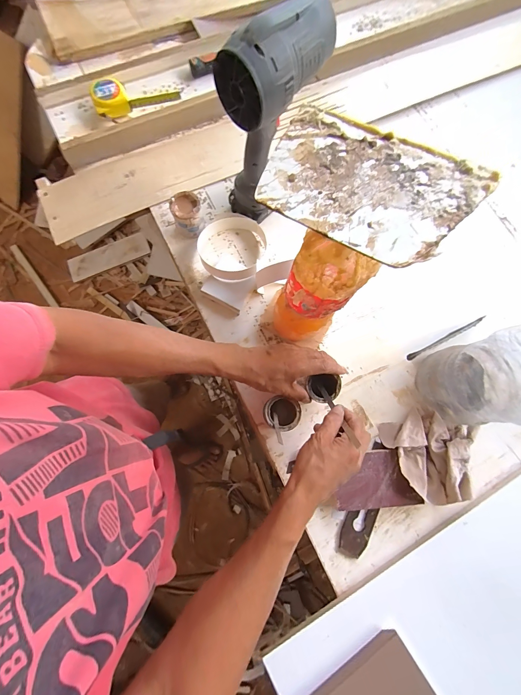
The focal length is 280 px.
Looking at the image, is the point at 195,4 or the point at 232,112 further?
the point at 195,4

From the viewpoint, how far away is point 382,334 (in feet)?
1.682

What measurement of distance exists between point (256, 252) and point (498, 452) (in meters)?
0.546

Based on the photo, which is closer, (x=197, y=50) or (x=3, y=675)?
(x=3, y=675)

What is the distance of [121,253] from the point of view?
4.364ft

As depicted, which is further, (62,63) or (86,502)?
(62,63)

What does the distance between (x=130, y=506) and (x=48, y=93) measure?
76.4 cm

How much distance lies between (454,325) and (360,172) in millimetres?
440

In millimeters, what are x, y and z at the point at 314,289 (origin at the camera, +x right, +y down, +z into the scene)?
(56, -61, 296)

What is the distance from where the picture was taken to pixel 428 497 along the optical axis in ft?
1.426

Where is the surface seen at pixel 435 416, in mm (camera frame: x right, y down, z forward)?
(282, 111, 458)

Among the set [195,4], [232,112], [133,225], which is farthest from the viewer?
[133,225]

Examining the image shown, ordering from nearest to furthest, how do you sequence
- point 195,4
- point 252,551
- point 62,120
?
point 252,551
point 62,120
point 195,4

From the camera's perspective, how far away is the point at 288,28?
31.2 cm

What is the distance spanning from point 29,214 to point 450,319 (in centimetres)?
184.8

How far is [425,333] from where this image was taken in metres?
0.514

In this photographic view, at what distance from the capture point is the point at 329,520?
0.441 metres

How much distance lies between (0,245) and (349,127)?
1778mm

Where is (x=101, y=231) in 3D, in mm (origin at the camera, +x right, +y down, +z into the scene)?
(-728, -529, 1297)

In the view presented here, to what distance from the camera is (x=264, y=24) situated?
29.8cm

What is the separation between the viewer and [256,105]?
343mm

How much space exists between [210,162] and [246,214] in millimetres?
149

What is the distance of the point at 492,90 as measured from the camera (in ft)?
2.091
